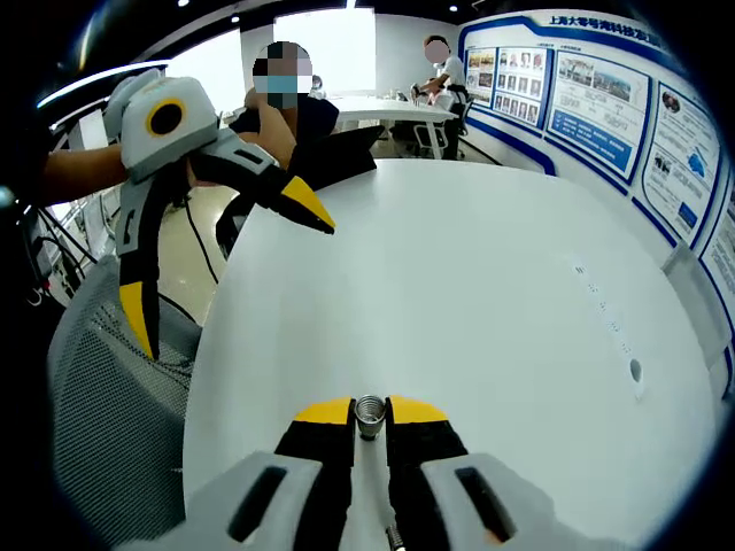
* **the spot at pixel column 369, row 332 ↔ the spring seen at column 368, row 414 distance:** 142 millimeters
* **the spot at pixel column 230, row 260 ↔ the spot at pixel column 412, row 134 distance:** 2287 millimeters
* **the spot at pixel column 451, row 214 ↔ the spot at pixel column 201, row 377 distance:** 458 millimeters
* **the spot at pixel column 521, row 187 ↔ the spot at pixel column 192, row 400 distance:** 800 millimeters
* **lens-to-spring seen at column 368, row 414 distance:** 111 millimeters
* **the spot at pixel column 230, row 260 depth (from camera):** 338 millimeters
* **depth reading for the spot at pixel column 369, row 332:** 251 millimeters
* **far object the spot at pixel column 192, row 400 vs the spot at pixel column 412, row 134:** the spot at pixel column 412, row 134
